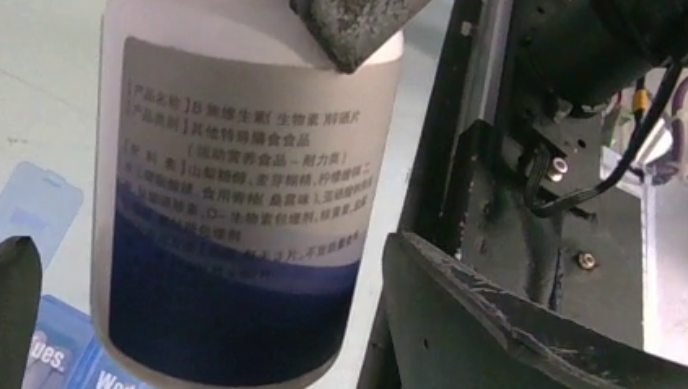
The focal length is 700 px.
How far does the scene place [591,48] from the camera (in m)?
0.432

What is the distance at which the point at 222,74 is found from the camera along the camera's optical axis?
0.095m

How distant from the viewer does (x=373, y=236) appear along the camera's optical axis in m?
0.366

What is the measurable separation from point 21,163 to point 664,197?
400mm

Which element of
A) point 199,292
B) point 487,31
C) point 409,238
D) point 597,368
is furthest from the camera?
point 487,31

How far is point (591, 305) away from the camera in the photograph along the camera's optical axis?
0.405 metres

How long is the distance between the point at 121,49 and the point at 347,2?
0.035 metres

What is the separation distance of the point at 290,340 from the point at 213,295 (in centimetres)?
1.5

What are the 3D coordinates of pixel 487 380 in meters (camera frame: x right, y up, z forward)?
(0.018, -0.024, 0.098)

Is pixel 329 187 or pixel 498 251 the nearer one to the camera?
pixel 329 187

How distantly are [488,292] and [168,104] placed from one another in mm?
57

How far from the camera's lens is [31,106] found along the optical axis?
0.975ft

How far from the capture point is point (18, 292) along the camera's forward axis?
12.5 cm

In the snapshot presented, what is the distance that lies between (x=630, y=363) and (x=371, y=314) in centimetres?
25.8

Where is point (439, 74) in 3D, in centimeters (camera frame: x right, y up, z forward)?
(5.8, 7.6, 45.2)

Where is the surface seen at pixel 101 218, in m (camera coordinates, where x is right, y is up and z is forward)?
(-0.041, -0.004, 0.114)

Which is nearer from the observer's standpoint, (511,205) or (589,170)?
(511,205)

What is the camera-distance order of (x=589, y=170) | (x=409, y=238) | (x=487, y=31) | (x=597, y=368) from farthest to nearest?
(x=487, y=31) → (x=589, y=170) → (x=409, y=238) → (x=597, y=368)

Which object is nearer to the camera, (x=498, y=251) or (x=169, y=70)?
(x=169, y=70)

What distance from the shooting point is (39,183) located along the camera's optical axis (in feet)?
0.924

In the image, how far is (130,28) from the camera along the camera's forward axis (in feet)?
0.324

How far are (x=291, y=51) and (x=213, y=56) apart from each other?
11 millimetres

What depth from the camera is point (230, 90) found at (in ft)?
0.313
